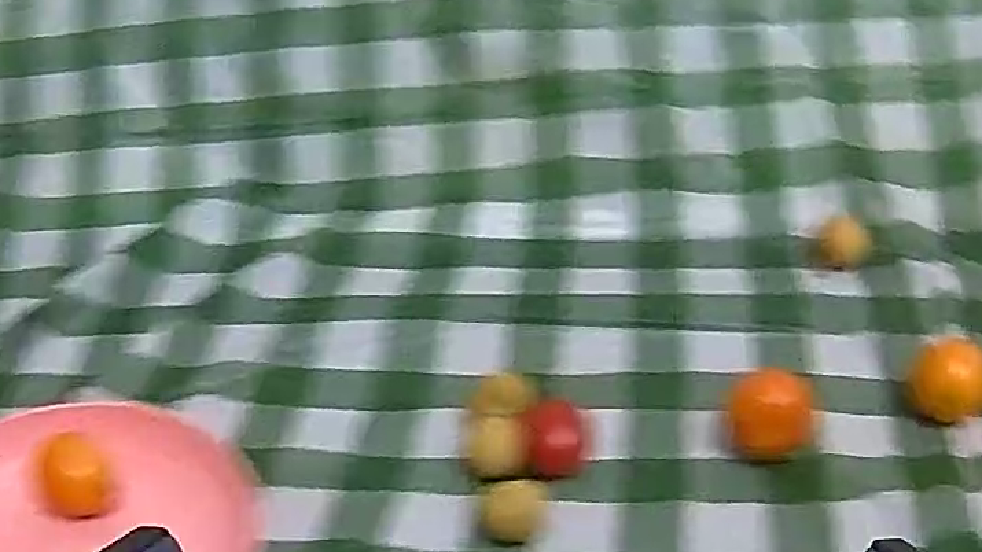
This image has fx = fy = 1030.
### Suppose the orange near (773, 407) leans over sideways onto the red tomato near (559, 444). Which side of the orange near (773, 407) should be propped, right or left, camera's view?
Left

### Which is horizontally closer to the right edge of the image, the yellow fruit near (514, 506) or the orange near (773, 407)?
The orange

